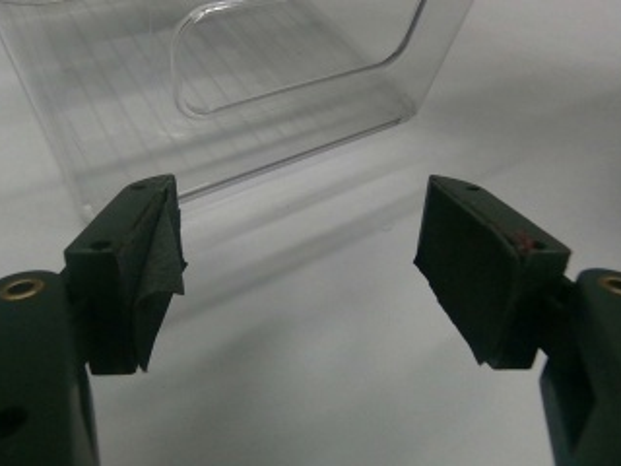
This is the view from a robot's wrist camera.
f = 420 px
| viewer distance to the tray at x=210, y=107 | 18.1 centimeters |
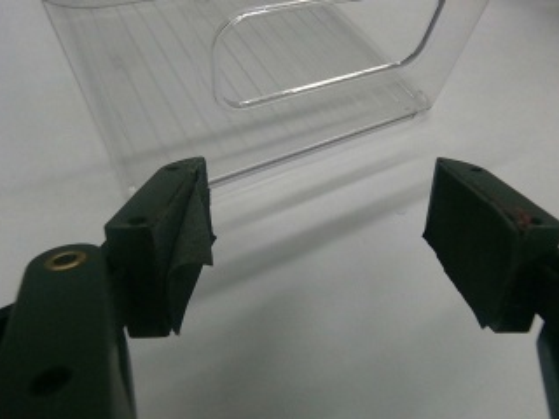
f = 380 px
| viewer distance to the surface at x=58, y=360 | 5.3 centimeters |
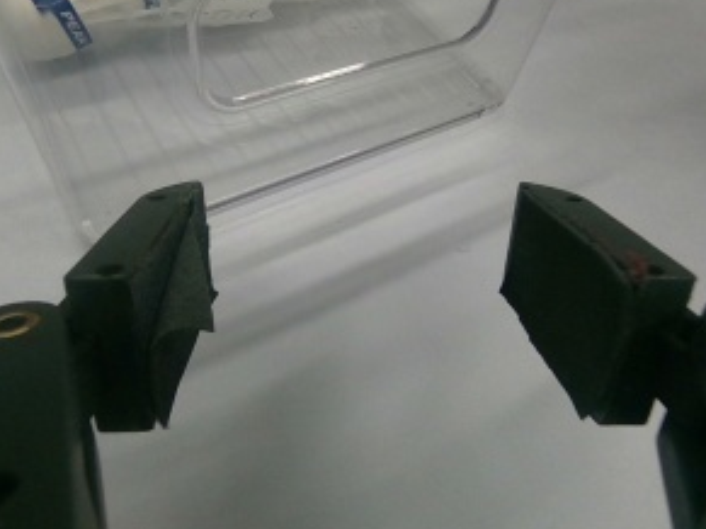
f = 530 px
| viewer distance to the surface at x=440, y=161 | 18.0 centimeters |
